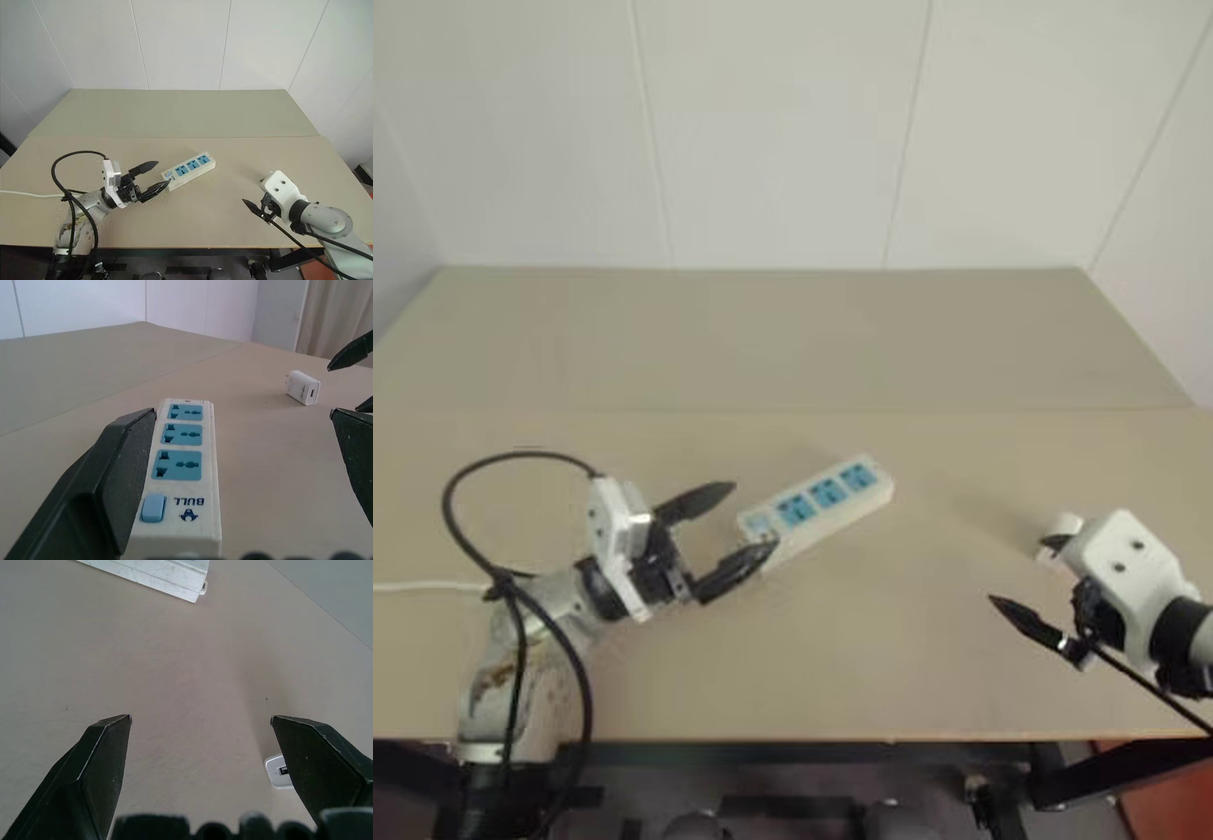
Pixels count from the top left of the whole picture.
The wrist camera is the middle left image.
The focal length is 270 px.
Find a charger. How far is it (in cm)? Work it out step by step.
Location: (304, 387)
Edge pixels: (287, 380), (317, 395)
Size in the image = sqrt((317 - 287)^2 + (395 - 380)^2) = 34 px
Actual size ≈ 5.0 cm
Distance from the camera = focal length * actual size / size in the image = 270 * 5.0 / 34 = 39.7 cm
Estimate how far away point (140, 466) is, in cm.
8.4
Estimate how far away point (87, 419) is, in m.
0.305
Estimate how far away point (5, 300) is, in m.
0.549
